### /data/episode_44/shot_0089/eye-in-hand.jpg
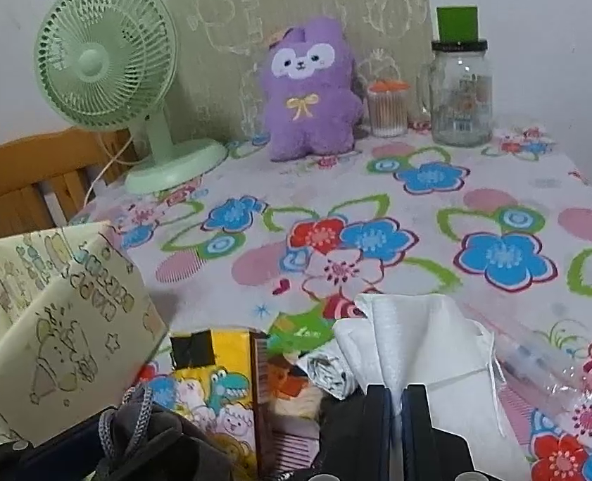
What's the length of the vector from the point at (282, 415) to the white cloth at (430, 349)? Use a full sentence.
The white cloth at (430, 349) lies at a distance from the point at (282, 415) of about 4.1 inches.

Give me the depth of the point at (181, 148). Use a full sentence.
Looking through the camera, the point at (181, 148) is about 27.4 inches away.

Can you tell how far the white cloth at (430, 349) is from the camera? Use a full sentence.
From the viewpoint of this photo, the white cloth at (430, 349) is 5.2 inches away.

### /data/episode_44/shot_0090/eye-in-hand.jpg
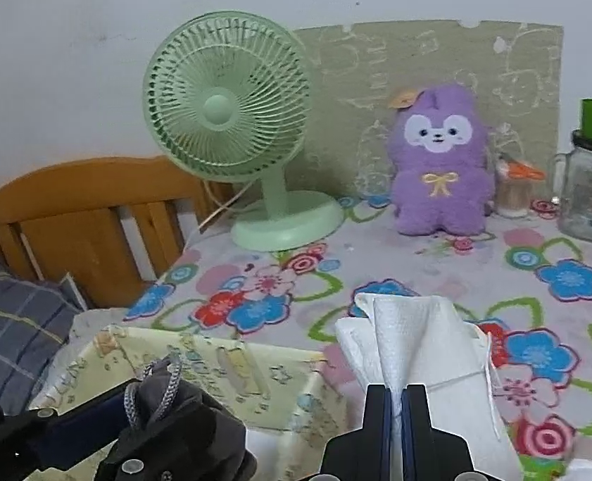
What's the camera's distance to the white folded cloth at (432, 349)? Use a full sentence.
Relative to the camera, the white folded cloth at (432, 349) sits at a depth of 5.2 inches.

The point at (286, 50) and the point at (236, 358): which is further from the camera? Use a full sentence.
As for the point at (286, 50) and the point at (236, 358), the farther away is the point at (286, 50).

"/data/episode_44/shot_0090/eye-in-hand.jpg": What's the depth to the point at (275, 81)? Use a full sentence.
From the look of it, the point at (275, 81) is 18.2 inches from the camera.

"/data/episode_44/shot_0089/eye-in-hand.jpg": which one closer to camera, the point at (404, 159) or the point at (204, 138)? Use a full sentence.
For the point at (404, 159) versus the point at (204, 138), closer to the camera is the point at (404, 159).

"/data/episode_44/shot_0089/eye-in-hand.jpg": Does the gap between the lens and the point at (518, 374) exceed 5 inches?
yep

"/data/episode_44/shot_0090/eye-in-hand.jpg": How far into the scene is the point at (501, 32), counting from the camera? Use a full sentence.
The range from the camera to the point at (501, 32) is 20.8 inches.

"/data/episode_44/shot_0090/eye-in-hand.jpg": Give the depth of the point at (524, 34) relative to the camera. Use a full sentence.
The point at (524, 34) lies at roughly 20.3 inches from the camera.

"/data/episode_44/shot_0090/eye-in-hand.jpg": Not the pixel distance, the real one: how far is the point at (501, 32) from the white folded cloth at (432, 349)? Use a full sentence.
The vector from the point at (501, 32) to the white folded cloth at (432, 349) has a length of 22.7 inches.

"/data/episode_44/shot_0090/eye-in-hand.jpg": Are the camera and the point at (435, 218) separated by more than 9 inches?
yep

